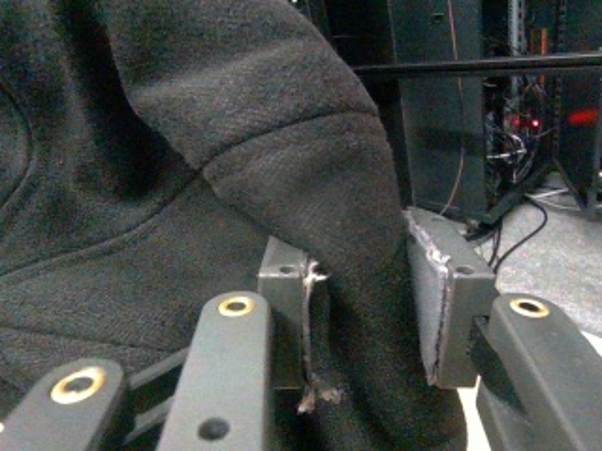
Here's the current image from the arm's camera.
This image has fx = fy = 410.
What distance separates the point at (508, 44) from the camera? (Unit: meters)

1.749 meters

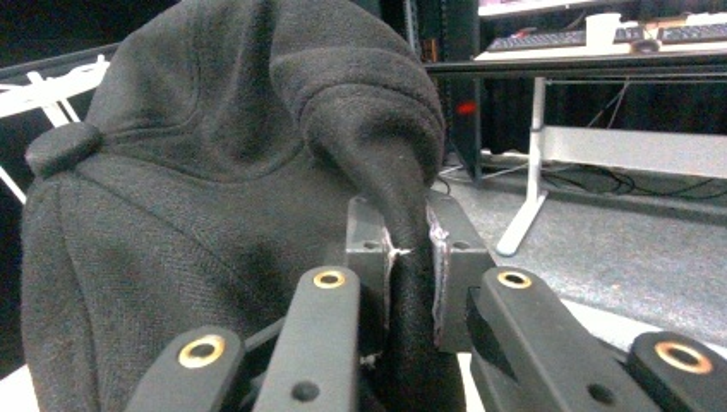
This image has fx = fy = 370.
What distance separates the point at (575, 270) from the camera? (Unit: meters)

1.324 meters

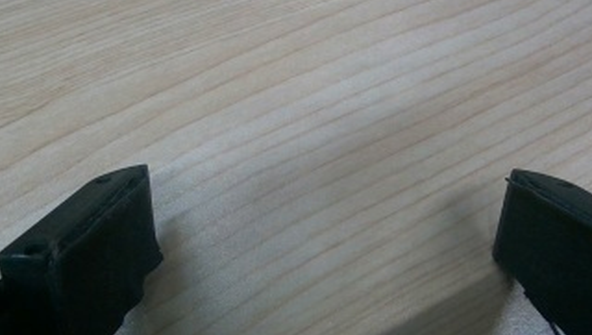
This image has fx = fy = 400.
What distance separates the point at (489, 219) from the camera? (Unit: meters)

0.119 meters

